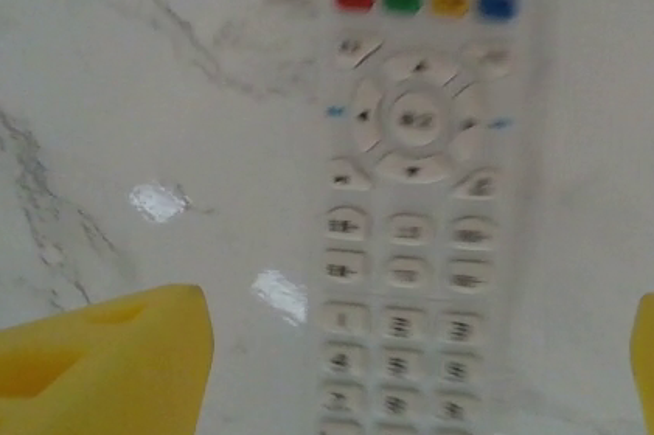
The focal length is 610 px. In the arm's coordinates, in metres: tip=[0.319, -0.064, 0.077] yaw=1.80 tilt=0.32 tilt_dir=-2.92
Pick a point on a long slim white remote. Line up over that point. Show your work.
Long slim white remote: pixel (417, 165)
Going straight down, the gripper lands at: (424, 198)
Gap right in the picture: about -0.002 m
Gap up in the picture: about 0.008 m
Picture right, in the arm's axes = (cos(yaw), sin(yaw)) = (cos(1.80), sin(1.80)) = (-0.227, 0.974)
Picture up, in the arm's axes = (-sin(yaw), cos(yaw)) = (-0.974, -0.227)
Move = gap right * picture right + gap up * picture up = -0.002 * (-0.227, 0.974) + 0.008 * (-0.974, -0.227) = (-0.007, -0.004) m
New position = tip + move = (0.319, -0.064) + (-0.007, -0.004) = (0.312, -0.068) m
Length of the move = sqrt((-0.007)^2 + (-0.004)^2) = 0.008 m
Lined up before the move (within 0.02 m)? 0.008 < 0.02, so yes
